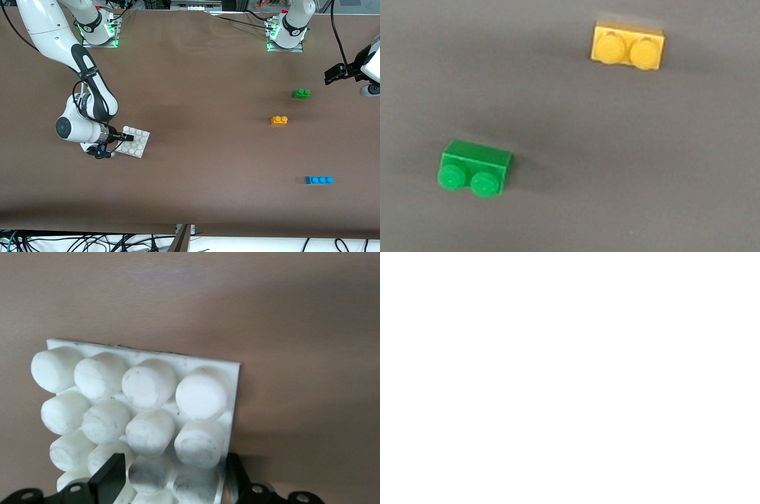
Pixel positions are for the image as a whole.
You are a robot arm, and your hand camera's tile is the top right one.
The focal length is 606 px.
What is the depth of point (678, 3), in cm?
57.3
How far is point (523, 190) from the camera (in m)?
0.633
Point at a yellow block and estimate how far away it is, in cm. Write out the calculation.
Pixel: (626, 47)
Endpoints: (594, 40), (660, 50)
Size in pixels = sqrt((660 - 594)^2 + (50 - 40)^2) = 67 px
True size: about 6.0 cm
Distance from the camera = focal length * true size / size in pixels = 606 * 6.0 / 67 = 54.3 cm
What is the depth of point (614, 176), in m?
0.624
